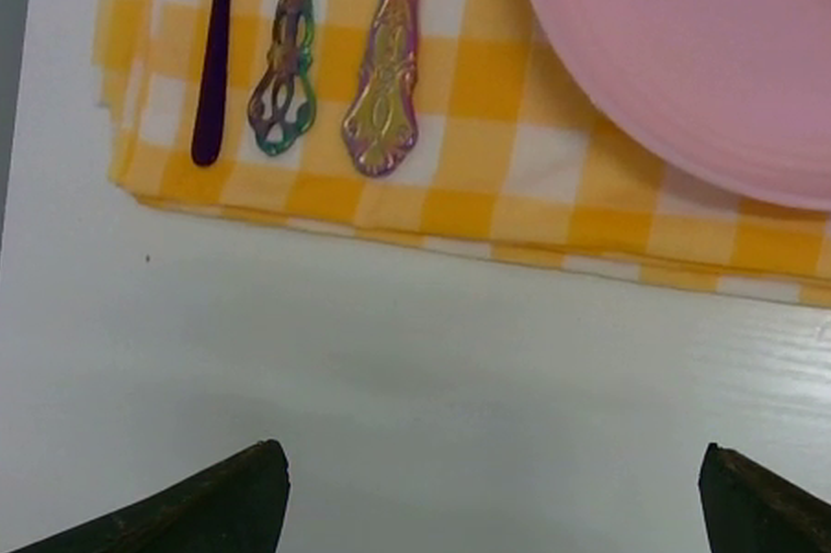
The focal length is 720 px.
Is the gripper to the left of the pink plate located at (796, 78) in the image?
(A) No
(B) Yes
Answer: B
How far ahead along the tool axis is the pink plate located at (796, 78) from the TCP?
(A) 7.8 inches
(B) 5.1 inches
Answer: B
